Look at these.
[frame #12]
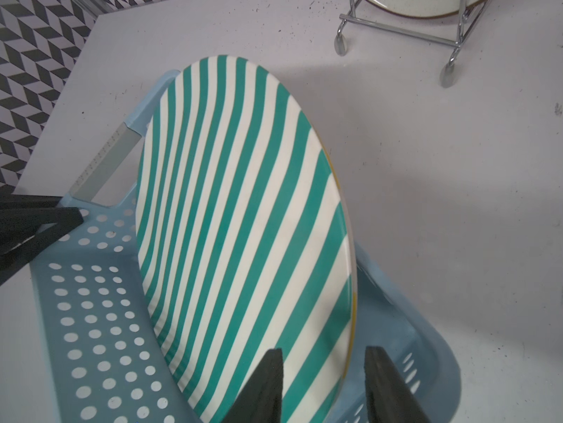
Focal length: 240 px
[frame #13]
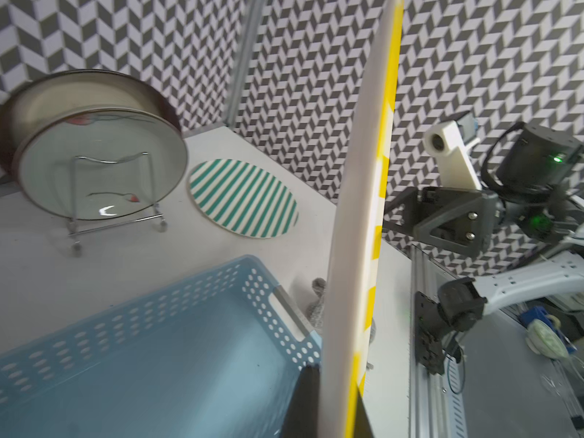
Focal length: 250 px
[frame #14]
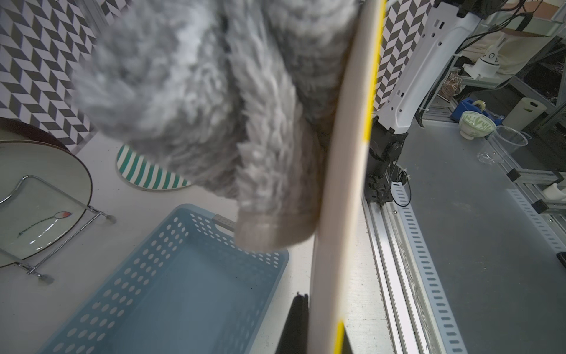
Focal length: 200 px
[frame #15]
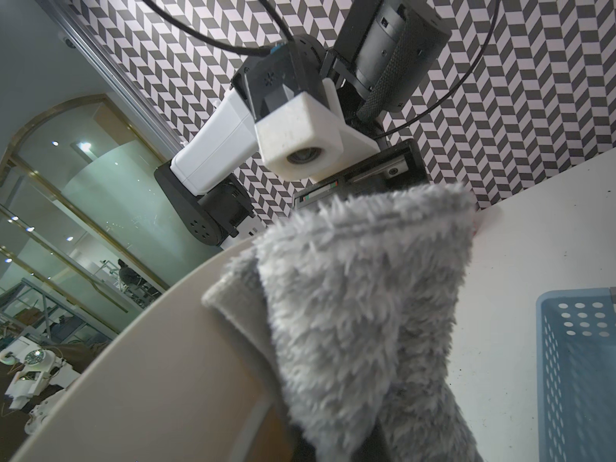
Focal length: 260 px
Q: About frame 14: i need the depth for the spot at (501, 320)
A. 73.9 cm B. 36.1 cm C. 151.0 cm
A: B
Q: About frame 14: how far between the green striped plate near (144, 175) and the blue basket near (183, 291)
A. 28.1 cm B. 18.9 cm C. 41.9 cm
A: A
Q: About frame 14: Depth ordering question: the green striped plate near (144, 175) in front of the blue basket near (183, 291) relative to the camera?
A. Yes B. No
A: B
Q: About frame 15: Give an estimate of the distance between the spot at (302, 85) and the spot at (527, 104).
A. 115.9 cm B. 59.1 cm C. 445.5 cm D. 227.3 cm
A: B
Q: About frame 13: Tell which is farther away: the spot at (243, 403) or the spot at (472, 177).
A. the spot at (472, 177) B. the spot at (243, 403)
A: B
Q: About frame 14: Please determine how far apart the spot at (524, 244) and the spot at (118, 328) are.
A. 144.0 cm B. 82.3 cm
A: B
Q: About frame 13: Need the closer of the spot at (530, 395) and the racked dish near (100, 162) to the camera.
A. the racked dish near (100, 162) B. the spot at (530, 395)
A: A
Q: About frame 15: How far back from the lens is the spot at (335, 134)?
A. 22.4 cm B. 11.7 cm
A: B
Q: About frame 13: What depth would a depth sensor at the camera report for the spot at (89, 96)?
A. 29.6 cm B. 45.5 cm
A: A
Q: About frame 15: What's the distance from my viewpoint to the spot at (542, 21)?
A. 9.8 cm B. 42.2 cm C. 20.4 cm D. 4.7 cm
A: B
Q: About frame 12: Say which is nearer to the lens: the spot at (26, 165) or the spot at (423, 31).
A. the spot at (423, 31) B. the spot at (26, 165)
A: A
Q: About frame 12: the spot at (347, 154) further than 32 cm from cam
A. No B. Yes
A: A
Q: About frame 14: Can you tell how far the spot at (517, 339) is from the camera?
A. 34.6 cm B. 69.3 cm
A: A
